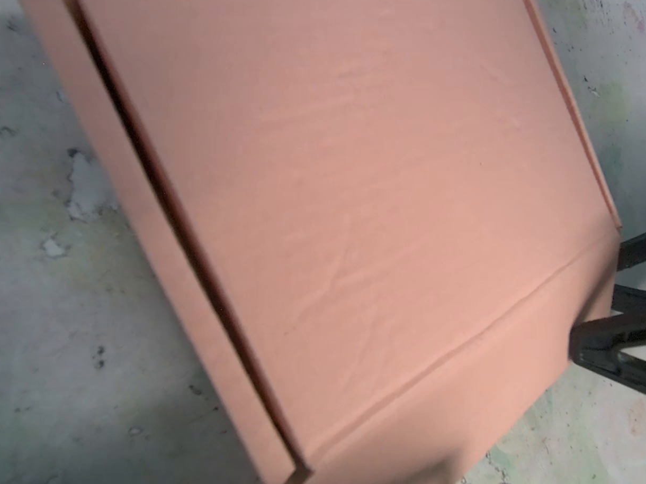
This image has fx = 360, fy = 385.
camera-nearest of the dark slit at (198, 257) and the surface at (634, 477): The dark slit at (198, 257).
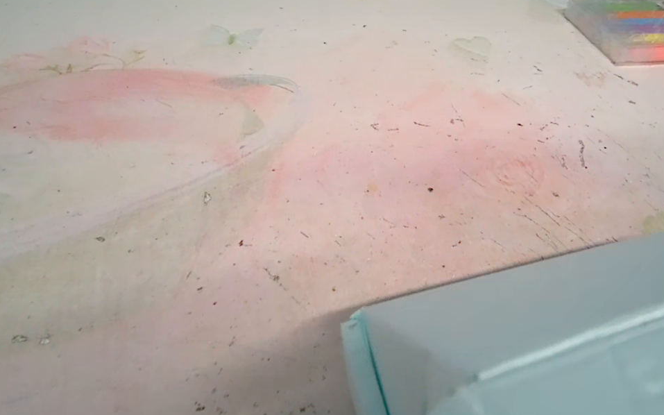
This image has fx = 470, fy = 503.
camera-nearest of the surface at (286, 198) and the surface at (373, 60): The surface at (286, 198).
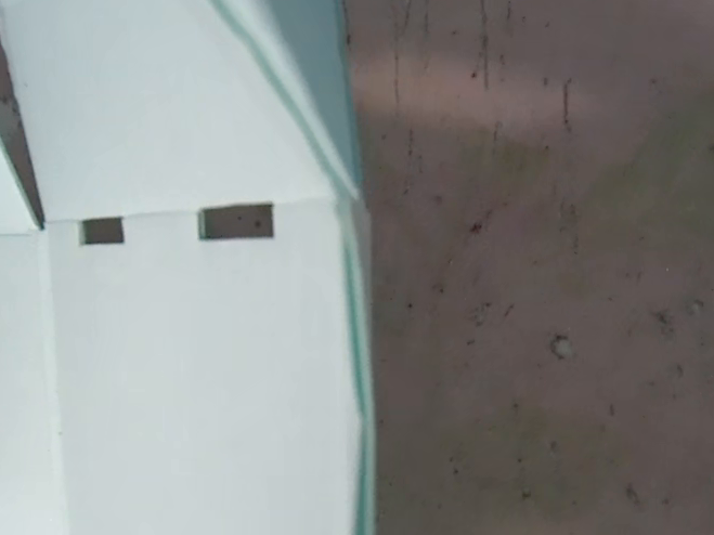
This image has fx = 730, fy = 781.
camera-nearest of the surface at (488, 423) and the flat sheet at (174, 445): The flat sheet at (174, 445).
